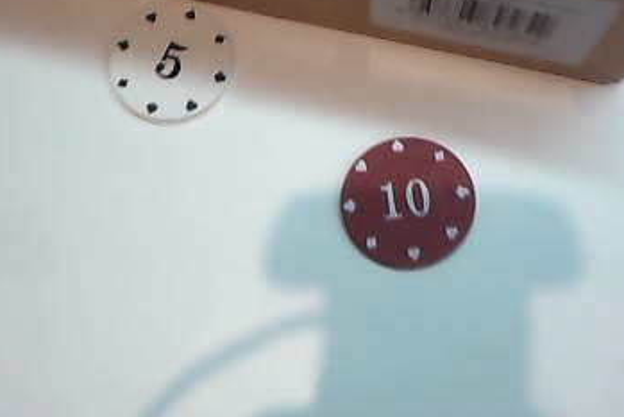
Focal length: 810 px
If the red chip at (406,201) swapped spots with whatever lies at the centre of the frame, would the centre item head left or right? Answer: Right.
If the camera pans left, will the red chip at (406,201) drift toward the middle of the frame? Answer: No.
